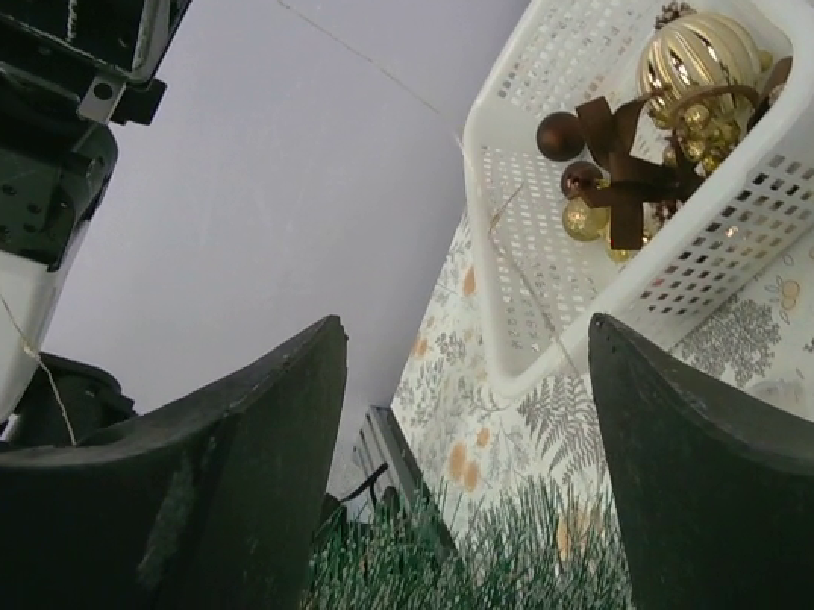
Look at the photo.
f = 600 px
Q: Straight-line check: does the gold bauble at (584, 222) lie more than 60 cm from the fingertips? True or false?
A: false
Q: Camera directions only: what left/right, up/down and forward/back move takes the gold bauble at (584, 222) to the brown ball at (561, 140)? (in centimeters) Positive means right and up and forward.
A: [-1, 8, 7]
